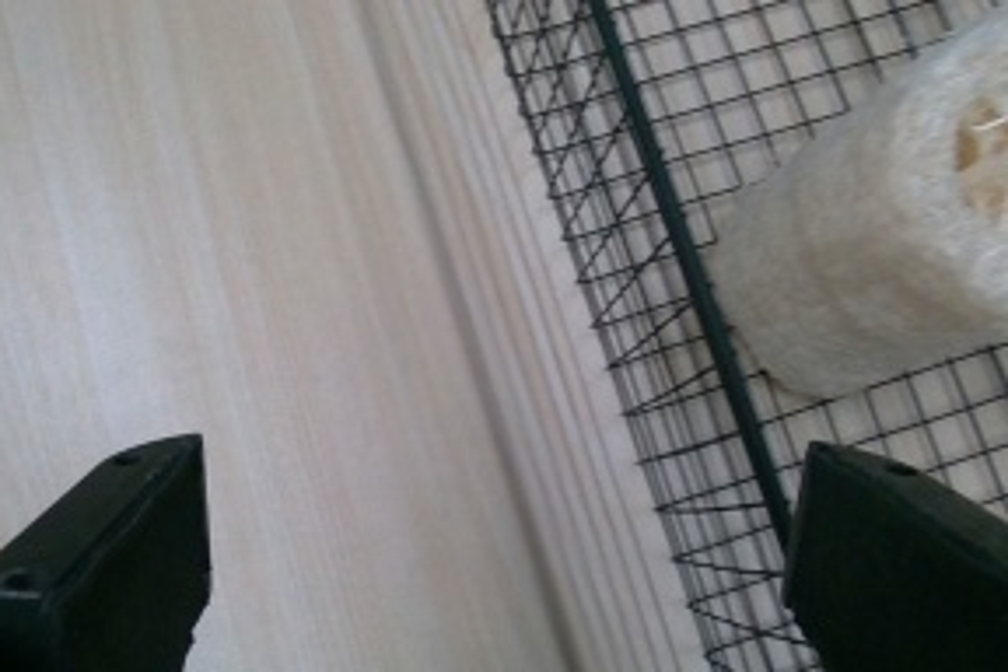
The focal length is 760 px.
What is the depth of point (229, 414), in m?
0.208
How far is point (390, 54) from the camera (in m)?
0.224
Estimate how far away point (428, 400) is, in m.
0.210
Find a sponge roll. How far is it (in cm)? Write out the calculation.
Pixel: (943, 211)
Opposite edges: (915, 60), (994, 340)
Size in pixels = sqrt((994 - 915)**2 + (340 - 60)**2) = 291 px
Actual size ~ 5.5 cm
Depth = focal length * actual size / size in pixels = 760 * 5.5 / 291 = 14.4 cm
